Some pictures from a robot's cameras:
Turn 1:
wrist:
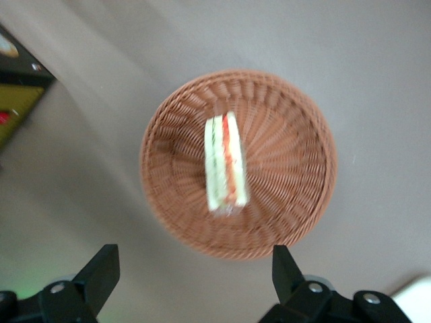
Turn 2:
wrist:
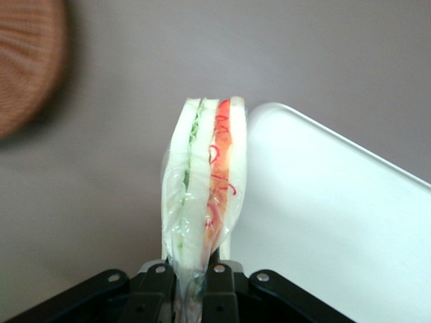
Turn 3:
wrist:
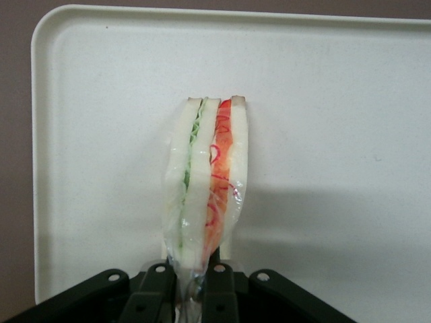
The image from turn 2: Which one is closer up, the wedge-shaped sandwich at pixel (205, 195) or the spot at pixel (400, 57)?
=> the wedge-shaped sandwich at pixel (205, 195)
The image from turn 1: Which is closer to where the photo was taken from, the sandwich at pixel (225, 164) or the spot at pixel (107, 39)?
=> the sandwich at pixel (225, 164)
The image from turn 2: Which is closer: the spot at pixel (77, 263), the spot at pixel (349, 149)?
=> the spot at pixel (349, 149)
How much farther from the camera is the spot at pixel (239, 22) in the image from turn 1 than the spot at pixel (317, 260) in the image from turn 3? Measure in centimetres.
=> 17.1 centimeters
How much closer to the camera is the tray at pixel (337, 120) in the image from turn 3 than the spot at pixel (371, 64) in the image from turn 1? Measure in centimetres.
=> 17.8 centimeters
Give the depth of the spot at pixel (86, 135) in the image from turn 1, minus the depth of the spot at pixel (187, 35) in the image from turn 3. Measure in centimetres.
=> 24.4 centimeters
